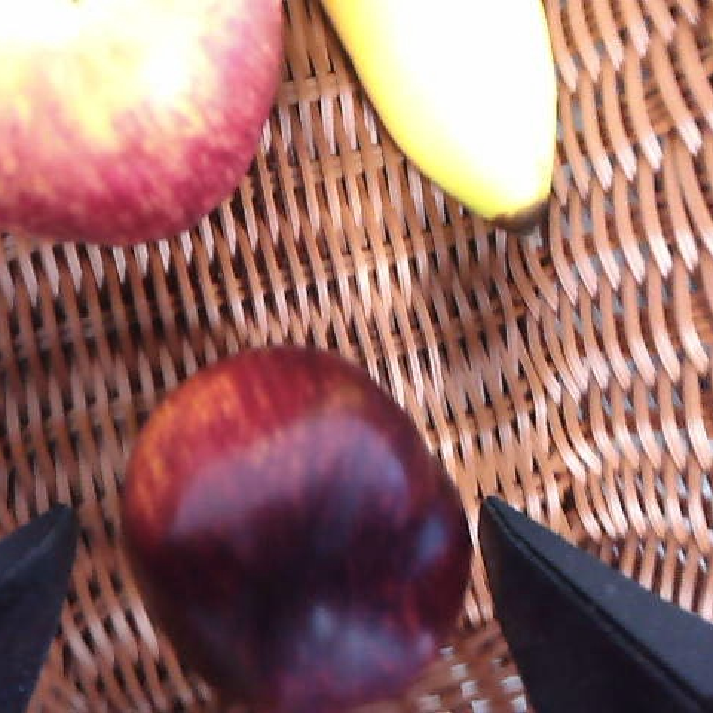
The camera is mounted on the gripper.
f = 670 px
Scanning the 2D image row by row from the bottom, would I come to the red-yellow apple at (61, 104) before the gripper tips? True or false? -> false
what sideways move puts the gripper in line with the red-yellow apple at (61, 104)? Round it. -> left: 3 cm
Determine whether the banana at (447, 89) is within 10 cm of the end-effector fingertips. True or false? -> true
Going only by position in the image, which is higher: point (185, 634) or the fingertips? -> the fingertips
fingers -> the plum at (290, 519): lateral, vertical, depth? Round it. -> right: 0 cm, up: 1 cm, back: 2 cm
